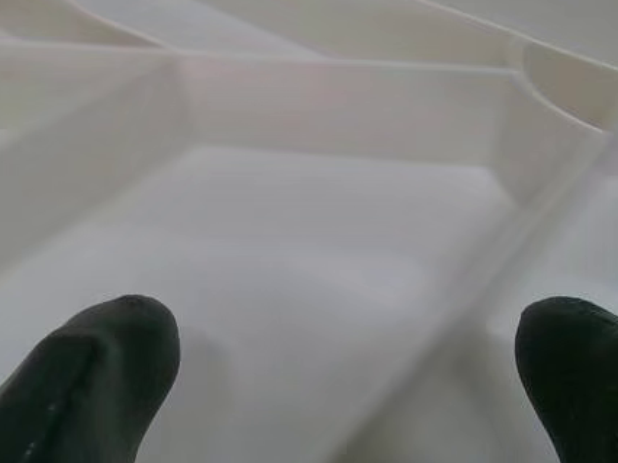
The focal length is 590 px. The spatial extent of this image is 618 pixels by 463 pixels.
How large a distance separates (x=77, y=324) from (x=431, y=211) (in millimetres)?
90

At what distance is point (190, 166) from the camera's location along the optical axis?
6.41 inches

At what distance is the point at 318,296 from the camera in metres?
0.13

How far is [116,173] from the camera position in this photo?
0.514ft

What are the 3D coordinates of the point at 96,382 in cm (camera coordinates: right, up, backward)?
(-2.5, -1.8, -7.1)

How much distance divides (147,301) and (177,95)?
8.4cm

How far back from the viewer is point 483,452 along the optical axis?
10.2cm

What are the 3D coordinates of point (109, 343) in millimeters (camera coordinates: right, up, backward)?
(-26, -15, -78)

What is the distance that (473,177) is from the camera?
0.15 meters

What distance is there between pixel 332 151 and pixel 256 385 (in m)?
0.07

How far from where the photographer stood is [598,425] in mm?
78

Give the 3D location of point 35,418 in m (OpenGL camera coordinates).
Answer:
(-0.029, -0.020, -0.062)

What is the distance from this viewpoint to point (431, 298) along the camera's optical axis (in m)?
0.12

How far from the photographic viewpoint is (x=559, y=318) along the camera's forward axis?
9.2 cm

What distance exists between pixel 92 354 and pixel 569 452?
2.65 inches

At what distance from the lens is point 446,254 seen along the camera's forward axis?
135 millimetres
